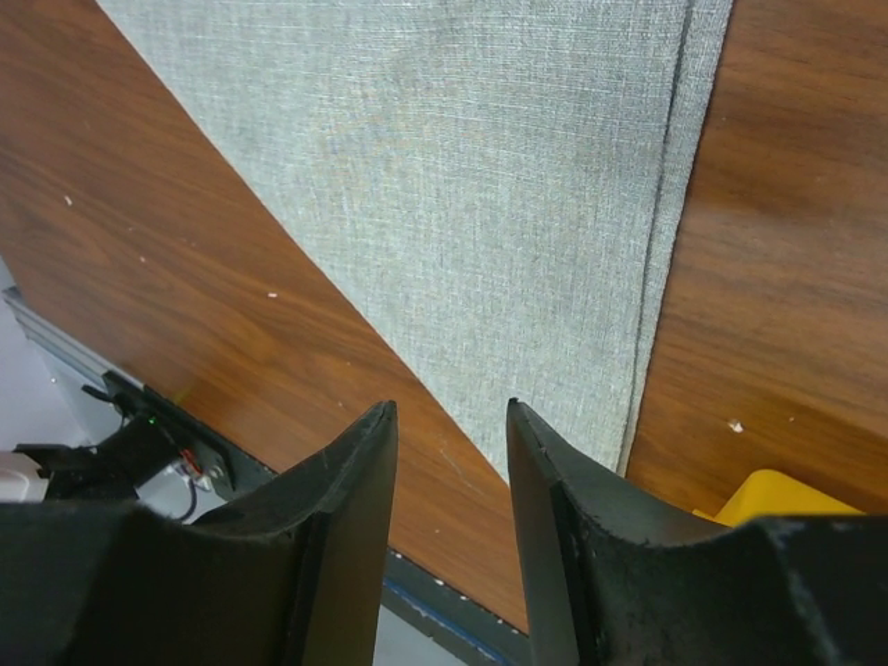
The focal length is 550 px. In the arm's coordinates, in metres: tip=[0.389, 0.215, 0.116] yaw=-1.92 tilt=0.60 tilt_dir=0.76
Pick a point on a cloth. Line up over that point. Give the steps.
Cloth: at (476, 163)
Where the gripper would land: (582, 262)
Offset right in the image: about -0.048 m
Offset up in the image: about 0.033 m
Image right, in the arm's axes = (cos(yaw), sin(yaw)) = (cos(-1.92), sin(-1.92)) = (-0.342, -0.940)
Image up, in the arm's axes = (-sin(yaw), cos(yaw)) = (0.940, -0.342)
Move = offset right * image right + offset up * image up = -0.048 * (-0.342, -0.940) + 0.033 * (0.940, -0.342) = (0.047, 0.034) m
Goal = tip + move = (0.389, 0.215) + (0.047, 0.034) = (0.436, 0.249) m
Distance to move = sqrt(0.047^2 + 0.034^2) = 0.058 m
Lined up before moving (within 0.02 m)? 0.058 >= 0.02, so no
